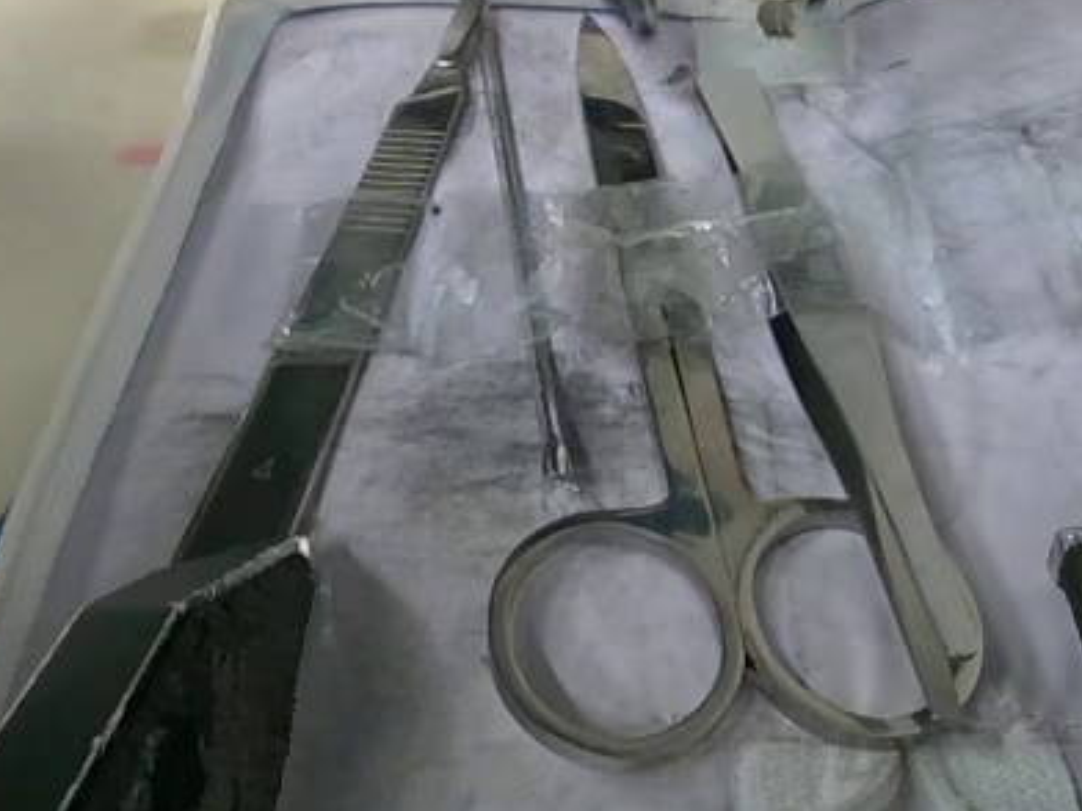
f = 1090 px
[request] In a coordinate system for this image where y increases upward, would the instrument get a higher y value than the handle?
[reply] Yes
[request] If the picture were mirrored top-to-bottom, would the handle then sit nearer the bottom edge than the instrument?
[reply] No
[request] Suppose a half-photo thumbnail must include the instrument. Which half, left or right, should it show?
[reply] Right
